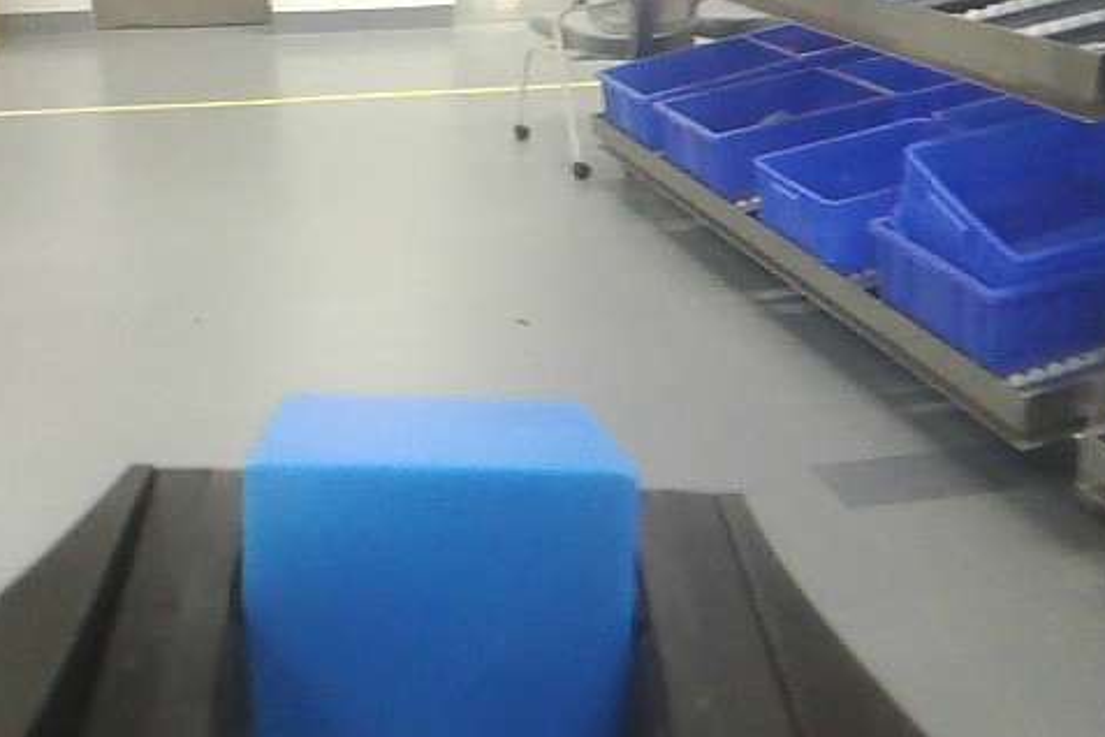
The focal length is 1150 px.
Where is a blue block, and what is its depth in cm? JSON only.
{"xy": [443, 545], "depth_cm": 9.4}
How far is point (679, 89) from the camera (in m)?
2.846
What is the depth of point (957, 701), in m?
1.459
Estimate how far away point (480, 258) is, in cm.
276.2
